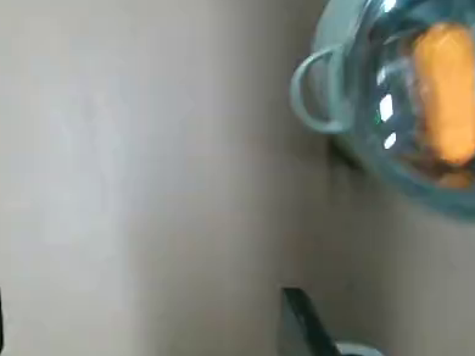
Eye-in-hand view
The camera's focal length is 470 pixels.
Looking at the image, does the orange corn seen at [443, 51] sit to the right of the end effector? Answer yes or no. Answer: Yes
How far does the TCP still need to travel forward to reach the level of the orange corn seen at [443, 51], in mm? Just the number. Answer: 240
